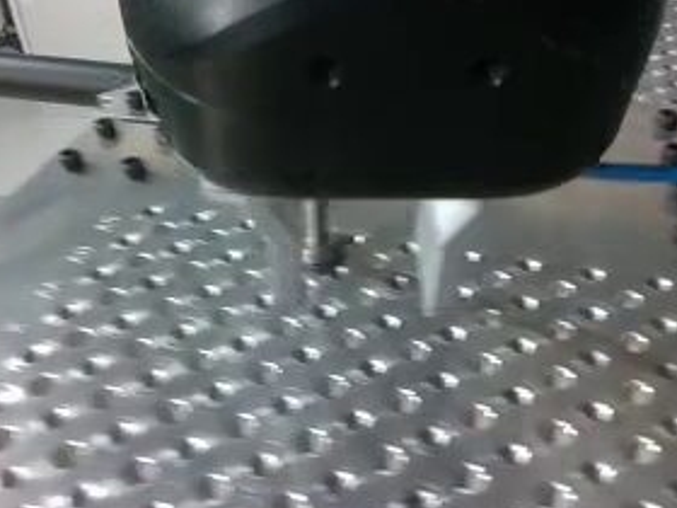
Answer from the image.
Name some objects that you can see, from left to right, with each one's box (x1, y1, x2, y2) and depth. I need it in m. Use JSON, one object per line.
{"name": "black screw", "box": [58, 150, 87, 174], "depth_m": 0.311}
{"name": "black screw", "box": [94, 119, 118, 143], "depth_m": 0.333}
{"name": "black screw", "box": [121, 157, 150, 181], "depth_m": 0.302}
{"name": "black screw", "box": [126, 90, 145, 114], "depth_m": 0.357}
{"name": "silver metal bolt", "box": [382, 445, 409, 472], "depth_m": 0.186}
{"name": "silver metal bolt", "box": [462, 462, 493, 493], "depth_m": 0.180}

